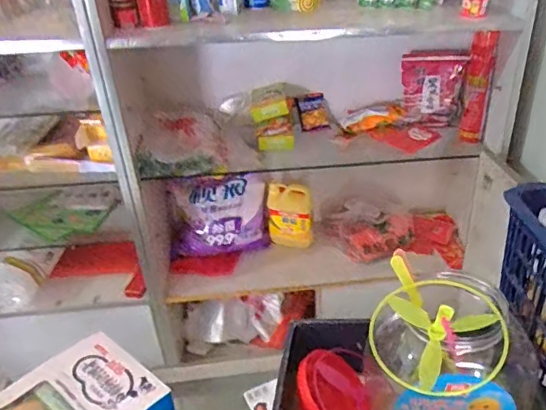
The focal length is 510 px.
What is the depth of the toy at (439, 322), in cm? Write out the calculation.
Edge pixels: (376, 308), (502, 368)
True size ≈ 13.7 cm
Apparent size = √((502 - 376)² + (368 - 308)²) = 140 px
Distance = focal length · true size / apparent size = 510 · 13.7 / 140 = 49.9 cm
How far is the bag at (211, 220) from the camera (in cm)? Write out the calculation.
Edge pixels: (171, 215), (265, 215)
True size ≈ 29.8 cm
Apparent size = 265 - 171 = 94 px
Distance = focal length · true size / apparent size = 510 · 29.8 / 94 = 161.7 cm
